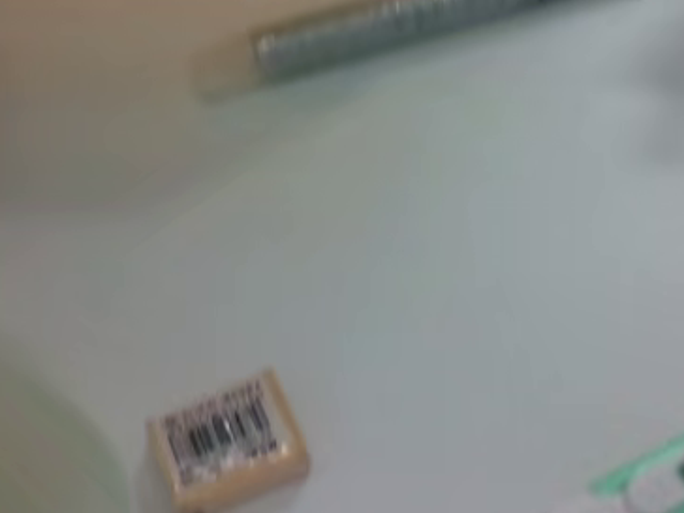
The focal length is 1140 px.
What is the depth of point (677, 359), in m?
0.266
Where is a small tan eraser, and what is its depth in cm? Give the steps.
Position in the image: (232, 446)
Opposite edges: (163, 472), (294, 420)
Size in pixels = √((294 - 163)² + (472 - 420)²) = 141 px
True size ≈ 3.1 cm
Depth = focal length × true size / size in pixels = 1140 × 3.1 / 141 = 25.1 cm
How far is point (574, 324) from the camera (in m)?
0.273
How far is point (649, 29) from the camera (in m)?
0.316
